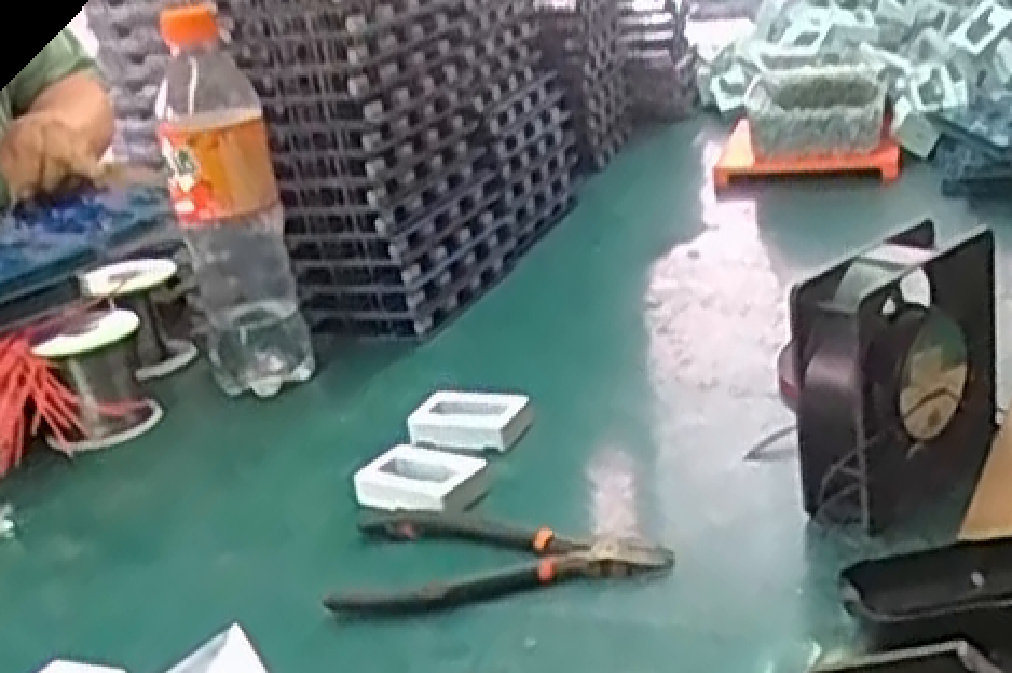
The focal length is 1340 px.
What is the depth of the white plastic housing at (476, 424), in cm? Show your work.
Edges: (407, 418), (529, 425)
True size parallel to the image plane ≈ 7.1 cm
Size in the image = √((529 - 407)² + (425 - 418)²) = 122 px
Depth = focal length · true size / size in the image = 1340 · 7.1 / 122 = 78.0 cm
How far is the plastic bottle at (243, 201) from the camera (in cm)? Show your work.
Edges: (184, 5), (271, 397)
True size parallel to the image plane ≈ 25.3 cm
Size in the image = √((271 - 184)² + (397 - 5)²) = 402 px
Depth = focal length · true size / size in the image = 1340 · 25.3 / 402 = 84.3 cm
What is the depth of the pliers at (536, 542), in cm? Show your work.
Edges: (323, 602), (672, 551)
True size parallel to the image plane ≈ 17.0 cm
Size in the image = √((672 - 323)² + (602 - 551)²) = 353 px
Depth = focal length · true size / size in the image = 1340 · 17.0 / 353 = 64.5 cm
